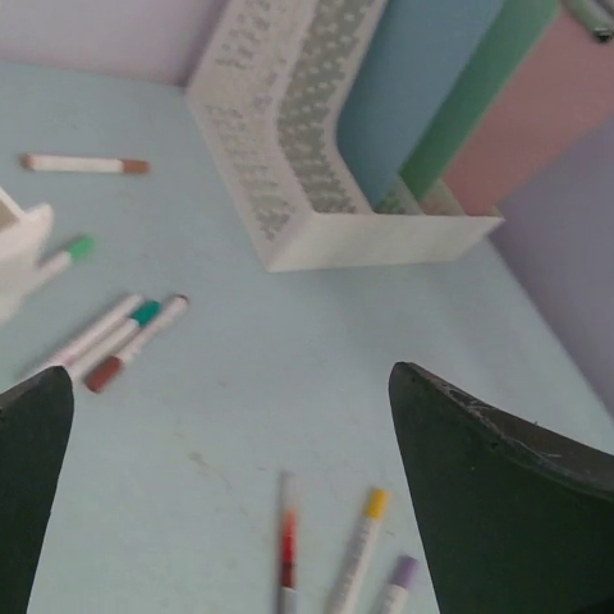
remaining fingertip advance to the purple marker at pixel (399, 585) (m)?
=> about 0.024 meters
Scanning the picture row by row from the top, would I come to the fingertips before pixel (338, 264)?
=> no
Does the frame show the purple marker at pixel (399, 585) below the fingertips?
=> yes
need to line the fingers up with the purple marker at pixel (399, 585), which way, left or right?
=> right
